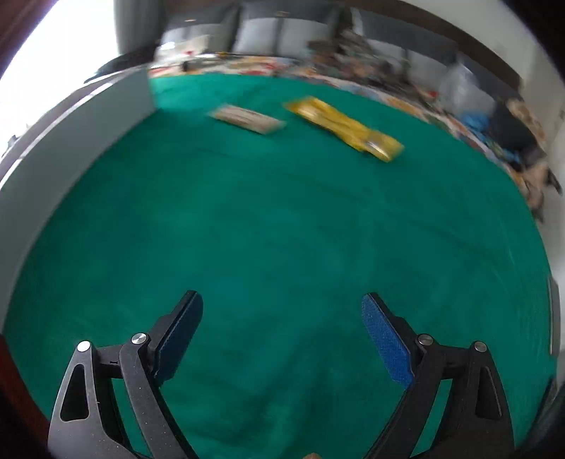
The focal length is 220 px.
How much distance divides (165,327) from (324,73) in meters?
0.97

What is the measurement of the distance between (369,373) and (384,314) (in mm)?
51

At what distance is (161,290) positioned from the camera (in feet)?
0.41

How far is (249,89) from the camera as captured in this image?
31.8cm

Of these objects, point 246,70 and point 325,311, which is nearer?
point 325,311

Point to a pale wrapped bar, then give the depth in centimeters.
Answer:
(247, 118), 25.0 centimeters

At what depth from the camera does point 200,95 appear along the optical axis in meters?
0.31

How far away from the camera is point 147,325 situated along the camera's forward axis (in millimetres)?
110

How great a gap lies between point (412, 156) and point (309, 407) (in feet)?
0.94

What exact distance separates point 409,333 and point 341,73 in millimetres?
962

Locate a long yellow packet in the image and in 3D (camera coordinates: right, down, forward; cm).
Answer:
(344, 128), at (8.2, -13.1, 24.0)

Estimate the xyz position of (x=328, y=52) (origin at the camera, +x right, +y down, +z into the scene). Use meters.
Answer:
(0.218, -0.796, 0.687)

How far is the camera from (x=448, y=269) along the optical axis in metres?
0.14

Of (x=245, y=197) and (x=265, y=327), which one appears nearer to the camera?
(x=265, y=327)

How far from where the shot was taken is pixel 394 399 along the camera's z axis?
89 millimetres

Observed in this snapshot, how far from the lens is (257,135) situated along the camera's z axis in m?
0.23

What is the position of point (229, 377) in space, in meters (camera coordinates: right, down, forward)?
(-0.028, 0.080, 0.099)

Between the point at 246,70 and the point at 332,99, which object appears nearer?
the point at 332,99

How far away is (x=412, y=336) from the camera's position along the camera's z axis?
0.07m
